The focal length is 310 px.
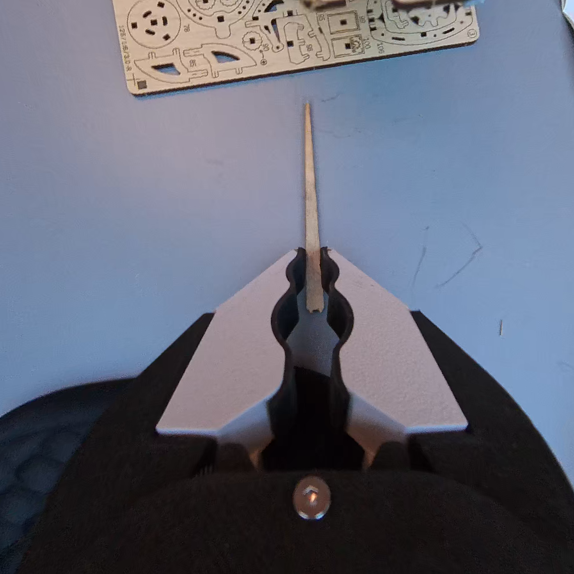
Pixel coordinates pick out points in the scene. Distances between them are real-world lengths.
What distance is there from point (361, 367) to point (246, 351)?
0.098 ft

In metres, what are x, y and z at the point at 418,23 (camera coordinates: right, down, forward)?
(0.068, -0.136, 0.153)

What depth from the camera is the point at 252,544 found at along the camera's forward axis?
0.05m

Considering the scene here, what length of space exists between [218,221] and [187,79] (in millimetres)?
73

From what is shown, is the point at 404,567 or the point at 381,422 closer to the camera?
the point at 404,567

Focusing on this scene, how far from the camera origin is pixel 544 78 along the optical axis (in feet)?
0.49

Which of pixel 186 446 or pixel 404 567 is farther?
pixel 186 446

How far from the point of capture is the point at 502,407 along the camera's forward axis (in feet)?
0.21

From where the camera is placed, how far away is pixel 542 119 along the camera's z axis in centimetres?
14.9

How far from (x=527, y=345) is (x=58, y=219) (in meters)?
0.24

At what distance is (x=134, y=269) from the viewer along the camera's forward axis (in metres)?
0.16

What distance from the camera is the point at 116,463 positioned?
63 millimetres

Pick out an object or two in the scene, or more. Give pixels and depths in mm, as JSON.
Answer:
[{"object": "wooden pin", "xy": [310, 212], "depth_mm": 154}]

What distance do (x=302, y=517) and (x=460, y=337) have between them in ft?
0.43

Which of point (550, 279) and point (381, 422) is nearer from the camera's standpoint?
point (381, 422)

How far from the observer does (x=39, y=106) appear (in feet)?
0.55

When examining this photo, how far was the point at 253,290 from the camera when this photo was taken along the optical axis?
10.7 cm

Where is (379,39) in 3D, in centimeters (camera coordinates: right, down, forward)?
(4.8, -12.7, 15.4)
